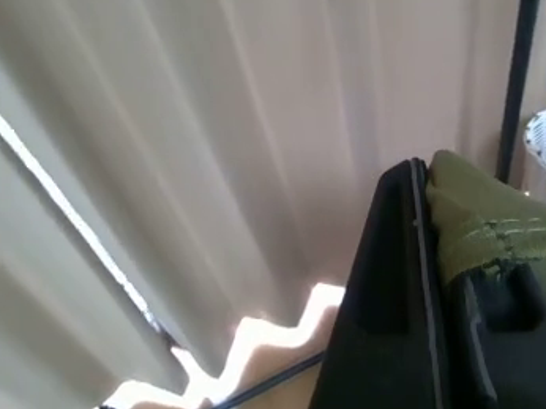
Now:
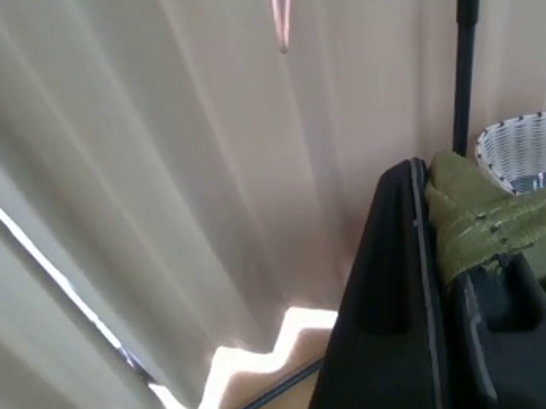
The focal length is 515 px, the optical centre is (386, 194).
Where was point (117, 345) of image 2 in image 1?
[142, 307]
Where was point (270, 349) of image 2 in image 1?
[295, 324]
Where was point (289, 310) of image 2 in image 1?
[316, 286]
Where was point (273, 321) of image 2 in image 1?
[300, 296]
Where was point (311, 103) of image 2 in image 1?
[355, 73]
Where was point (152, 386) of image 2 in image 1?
[175, 350]
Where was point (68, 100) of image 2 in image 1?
[106, 51]
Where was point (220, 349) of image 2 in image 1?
[244, 320]
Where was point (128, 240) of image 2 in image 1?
[160, 202]
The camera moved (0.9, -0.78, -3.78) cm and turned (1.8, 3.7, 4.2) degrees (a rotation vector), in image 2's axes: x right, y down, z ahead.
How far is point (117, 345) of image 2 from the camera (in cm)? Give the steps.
In image 1: (142, 307)
Lens distortion: small
With the camera's turn undone = (142, 307) rotated by (-1.8, -3.7, -4.2) degrees = (108, 348)
Shift in x = 108 - 117 = -9 px, too small to triangulate
Depth by eye ≈ 83.7 cm
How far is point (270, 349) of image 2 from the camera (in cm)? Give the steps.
In image 1: (295, 324)
Lens distortion: small
With the camera's turn undone = (295, 324) rotated by (-1.8, -3.7, -4.2) degrees = (270, 351)
Shift in y = 351 - 349 = 2 px, too small to triangulate
Depth by eye ≈ 108.7 cm
